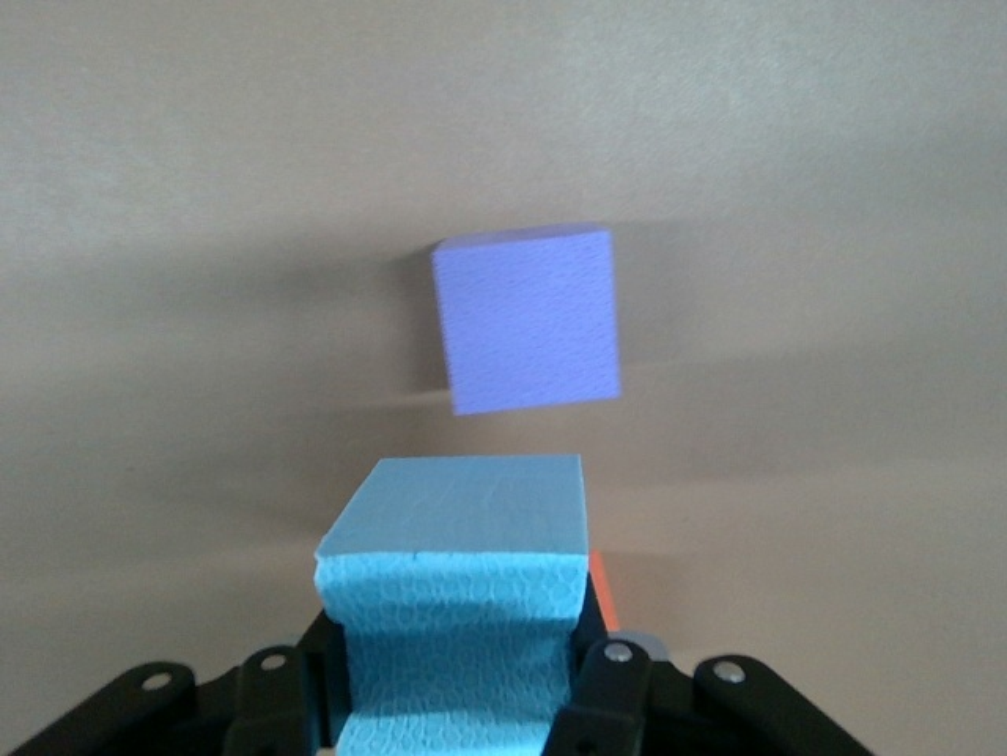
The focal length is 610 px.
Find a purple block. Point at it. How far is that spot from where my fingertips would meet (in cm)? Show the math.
Where the fingertips would meet: pixel (467, 602), depth ~ 16.4 cm
Purple block: pixel (526, 295), depth ~ 20.2 cm
Ahead = object depth - fingertip depth = 20.2 - 16.4 = 3.8 cm
Right of the fingertips ~ 1.7 cm
Down from the fingertips ~ -8.8 cm
Total distance = sqrt(ahead**2 + right**2 + down**2) = sqrt(3.8**2 + 1.7**2 + (-8.8)**2) = 9.7 cm
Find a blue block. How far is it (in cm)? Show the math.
Pixel: (452, 570)
Opposite edges: (325, 608), (581, 604)
Apparent span = sqrt((581 - 325)**2 + (608 - 604)**2) = 256 px
Actual span ~ 5.4 cm
Distance from the camera = focal length * actual span / apparent span = 610 * 5.4 / 256 = 12.9 cm
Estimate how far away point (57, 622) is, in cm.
32.0
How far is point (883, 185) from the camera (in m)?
0.250
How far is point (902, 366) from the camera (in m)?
0.275
